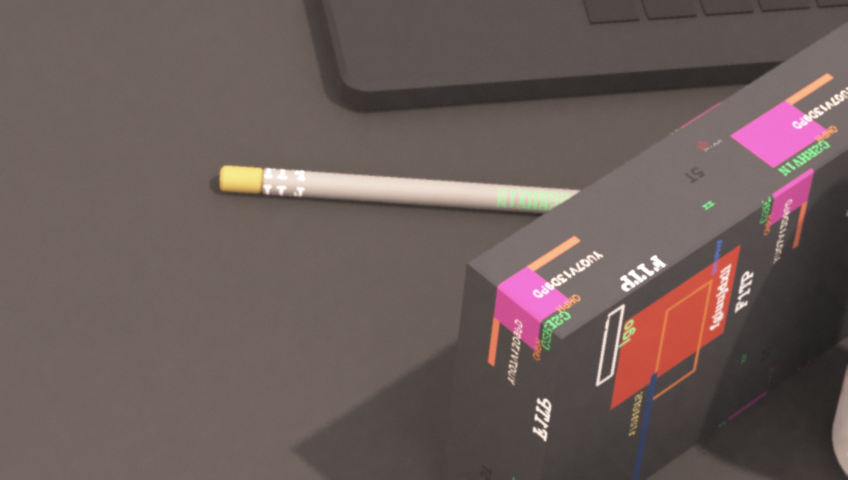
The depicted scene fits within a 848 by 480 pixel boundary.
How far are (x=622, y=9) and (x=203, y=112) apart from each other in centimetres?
14.0

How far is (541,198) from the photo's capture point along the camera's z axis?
1005 mm

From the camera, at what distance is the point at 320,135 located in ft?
3.372

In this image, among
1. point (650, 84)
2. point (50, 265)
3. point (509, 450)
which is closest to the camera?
point (509, 450)

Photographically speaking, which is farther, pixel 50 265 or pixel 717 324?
pixel 50 265

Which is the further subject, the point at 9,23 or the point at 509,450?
the point at 9,23

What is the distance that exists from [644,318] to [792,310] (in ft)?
0.266

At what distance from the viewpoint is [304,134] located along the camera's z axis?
1.028m

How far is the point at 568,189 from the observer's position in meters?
1.019

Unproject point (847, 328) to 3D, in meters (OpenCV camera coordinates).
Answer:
(0.126, 0.026, 0.979)

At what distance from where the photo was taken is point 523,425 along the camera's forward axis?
882mm

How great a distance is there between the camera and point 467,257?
995 millimetres

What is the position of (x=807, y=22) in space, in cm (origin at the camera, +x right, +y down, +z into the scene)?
(12.4, -7.0, 106.3)

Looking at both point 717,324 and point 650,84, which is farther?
point 650,84

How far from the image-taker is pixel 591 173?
102.5cm

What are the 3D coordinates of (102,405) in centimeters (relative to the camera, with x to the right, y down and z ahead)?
(-9.2, 4.7, 94.3)

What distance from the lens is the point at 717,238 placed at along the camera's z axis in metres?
0.880

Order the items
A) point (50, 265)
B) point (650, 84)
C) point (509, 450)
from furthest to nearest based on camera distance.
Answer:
point (650, 84) > point (50, 265) > point (509, 450)

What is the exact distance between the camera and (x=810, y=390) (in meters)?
0.967

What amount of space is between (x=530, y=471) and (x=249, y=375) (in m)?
0.105

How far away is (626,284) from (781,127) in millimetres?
78

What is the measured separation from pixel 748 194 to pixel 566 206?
0.165ft

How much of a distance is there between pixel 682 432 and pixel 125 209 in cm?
18.7
